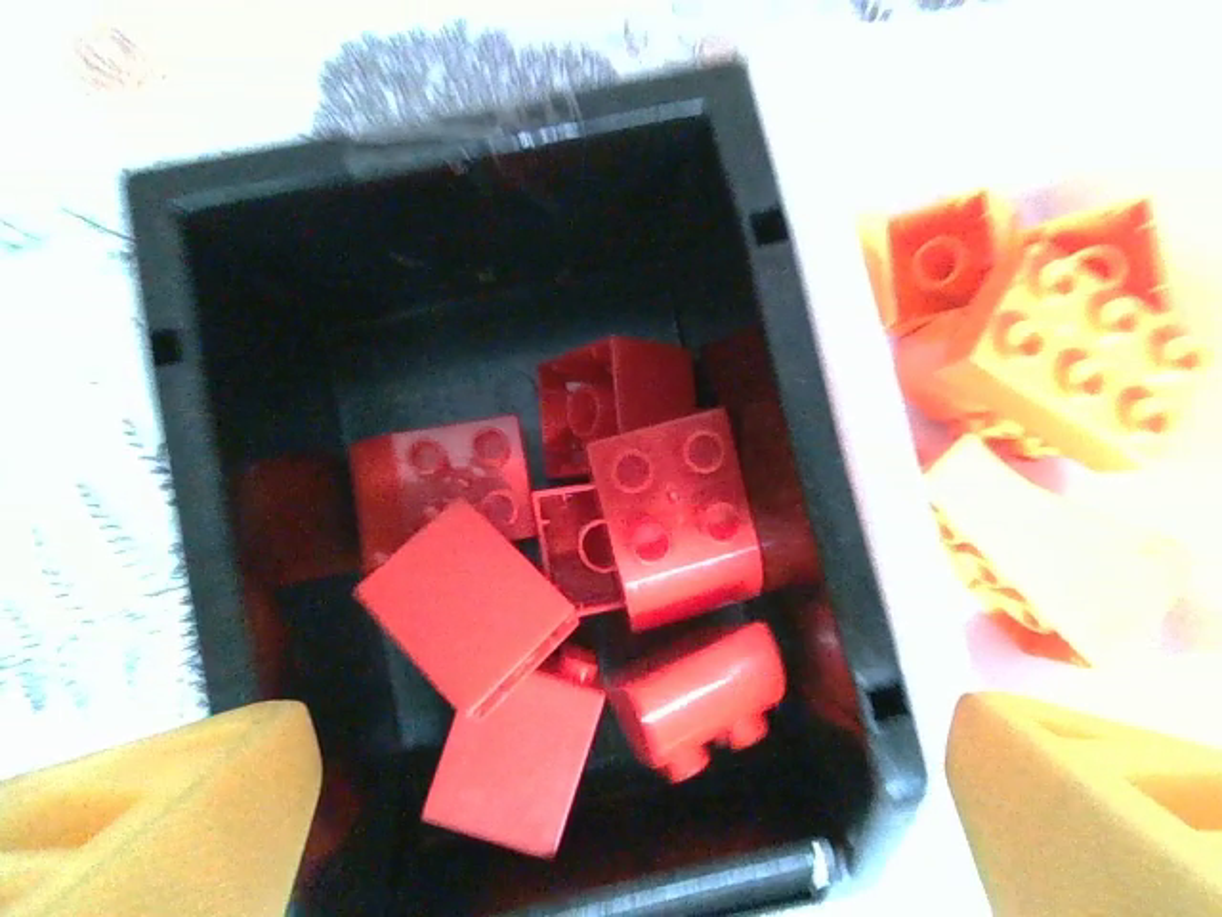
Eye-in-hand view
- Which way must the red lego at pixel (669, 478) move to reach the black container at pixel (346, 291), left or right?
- Left.
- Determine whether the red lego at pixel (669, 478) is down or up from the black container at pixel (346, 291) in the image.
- Down.
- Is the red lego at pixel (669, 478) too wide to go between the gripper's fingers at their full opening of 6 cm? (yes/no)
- No.
